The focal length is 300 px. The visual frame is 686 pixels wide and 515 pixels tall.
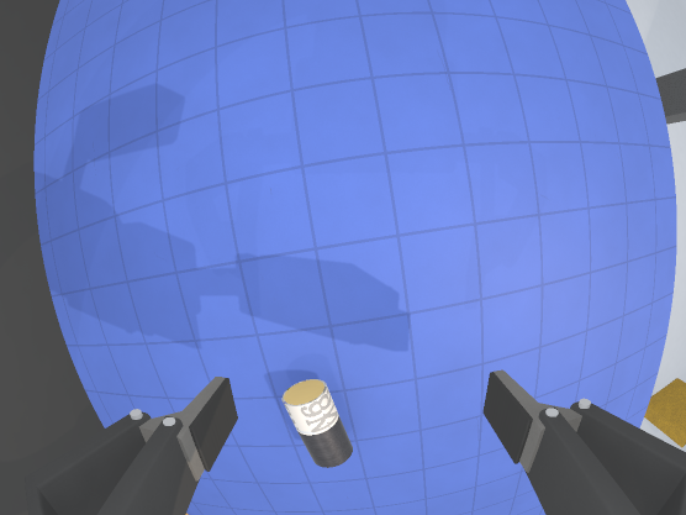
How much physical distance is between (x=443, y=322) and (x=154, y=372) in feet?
0.62

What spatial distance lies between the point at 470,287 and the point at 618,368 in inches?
6.72

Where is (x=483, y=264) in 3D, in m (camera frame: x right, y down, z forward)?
(0.076, 0.004, 0.152)

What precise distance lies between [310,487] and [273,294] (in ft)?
0.51

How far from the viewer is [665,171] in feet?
0.44

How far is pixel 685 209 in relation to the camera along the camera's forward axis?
965mm

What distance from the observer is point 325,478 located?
0.591 feet

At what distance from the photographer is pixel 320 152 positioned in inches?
5.74

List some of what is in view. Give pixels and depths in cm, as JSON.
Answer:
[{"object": "battery", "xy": [317, 422], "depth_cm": 14.3}]

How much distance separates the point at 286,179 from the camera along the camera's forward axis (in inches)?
5.85

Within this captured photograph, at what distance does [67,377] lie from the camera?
0.36 m

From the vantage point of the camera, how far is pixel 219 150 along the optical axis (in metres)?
0.15

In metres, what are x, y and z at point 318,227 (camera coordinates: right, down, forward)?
(-0.012, -0.015, 0.152)

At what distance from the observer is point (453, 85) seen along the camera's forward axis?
0.14 metres

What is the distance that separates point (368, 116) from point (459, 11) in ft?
0.30
